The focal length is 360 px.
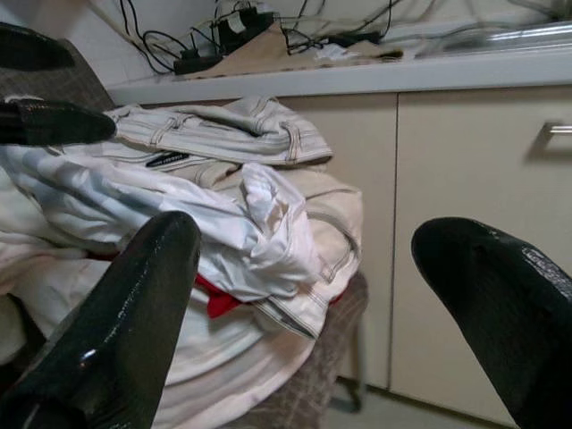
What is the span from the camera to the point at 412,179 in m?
0.555

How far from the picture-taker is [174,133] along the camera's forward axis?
1.444 feet

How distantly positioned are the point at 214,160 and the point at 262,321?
0.186 m

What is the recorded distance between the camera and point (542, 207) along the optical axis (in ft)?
1.611

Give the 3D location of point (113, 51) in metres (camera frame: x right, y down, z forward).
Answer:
(-0.377, -0.351, 0.799)

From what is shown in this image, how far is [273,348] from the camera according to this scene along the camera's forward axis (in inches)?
17.25

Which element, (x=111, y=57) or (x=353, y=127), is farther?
(x=111, y=57)

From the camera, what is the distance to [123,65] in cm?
82.2

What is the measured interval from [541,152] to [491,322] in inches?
19.42

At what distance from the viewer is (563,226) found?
19.32 inches

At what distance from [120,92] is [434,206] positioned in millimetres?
638

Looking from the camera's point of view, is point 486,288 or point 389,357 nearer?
point 486,288

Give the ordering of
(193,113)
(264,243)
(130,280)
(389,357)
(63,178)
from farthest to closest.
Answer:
(389,357) → (193,113) → (63,178) → (264,243) → (130,280)

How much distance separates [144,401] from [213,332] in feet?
1.093

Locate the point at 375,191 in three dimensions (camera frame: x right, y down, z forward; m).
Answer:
(0.151, -0.030, 0.590)

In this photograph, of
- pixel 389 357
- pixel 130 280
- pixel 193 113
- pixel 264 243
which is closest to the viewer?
pixel 130 280

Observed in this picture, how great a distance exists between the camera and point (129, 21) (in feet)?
2.686

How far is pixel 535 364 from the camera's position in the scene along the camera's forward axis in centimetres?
6.4

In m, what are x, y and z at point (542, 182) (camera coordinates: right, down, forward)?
(0.346, -0.036, 0.478)

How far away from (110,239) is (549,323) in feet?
1.247

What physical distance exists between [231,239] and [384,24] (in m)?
0.839

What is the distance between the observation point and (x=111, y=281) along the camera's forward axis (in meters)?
0.067

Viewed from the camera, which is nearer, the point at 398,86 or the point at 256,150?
the point at 256,150
